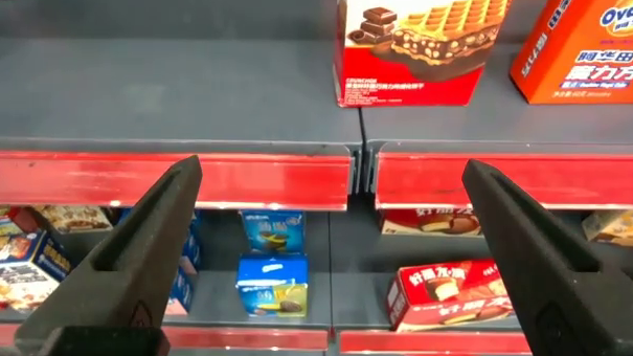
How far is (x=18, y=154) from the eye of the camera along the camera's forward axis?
22.0 centimetres

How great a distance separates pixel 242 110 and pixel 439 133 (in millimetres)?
137

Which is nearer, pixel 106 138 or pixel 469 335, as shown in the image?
pixel 106 138

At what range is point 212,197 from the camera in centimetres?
23.2

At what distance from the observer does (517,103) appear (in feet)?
0.822

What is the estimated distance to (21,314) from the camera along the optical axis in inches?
20.98

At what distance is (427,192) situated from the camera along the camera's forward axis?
0.748 feet

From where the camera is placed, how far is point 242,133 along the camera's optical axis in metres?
0.229

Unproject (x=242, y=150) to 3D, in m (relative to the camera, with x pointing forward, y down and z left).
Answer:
(0.225, -0.018, 0.049)

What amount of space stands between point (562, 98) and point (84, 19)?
1.393ft

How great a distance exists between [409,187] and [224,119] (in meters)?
0.135

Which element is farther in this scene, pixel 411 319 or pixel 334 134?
pixel 411 319

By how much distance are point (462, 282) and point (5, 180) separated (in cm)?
49.1

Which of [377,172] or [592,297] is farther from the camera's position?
[377,172]

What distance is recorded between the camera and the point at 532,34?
9.46 inches

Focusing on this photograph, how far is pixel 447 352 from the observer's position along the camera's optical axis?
534 mm

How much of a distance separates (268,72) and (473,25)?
150 millimetres

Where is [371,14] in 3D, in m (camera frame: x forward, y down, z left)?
(0.194, -0.093, -0.031)

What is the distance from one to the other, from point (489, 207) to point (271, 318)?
1.607 ft

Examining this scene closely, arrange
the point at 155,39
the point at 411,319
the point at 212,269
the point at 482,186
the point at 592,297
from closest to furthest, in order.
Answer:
the point at 592,297, the point at 482,186, the point at 155,39, the point at 411,319, the point at 212,269

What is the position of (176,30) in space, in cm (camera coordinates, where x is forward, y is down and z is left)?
(31.8, -13.8, 13.1)

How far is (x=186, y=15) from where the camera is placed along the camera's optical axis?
0.337 metres

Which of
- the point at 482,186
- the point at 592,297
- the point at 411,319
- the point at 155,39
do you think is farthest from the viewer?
the point at 411,319
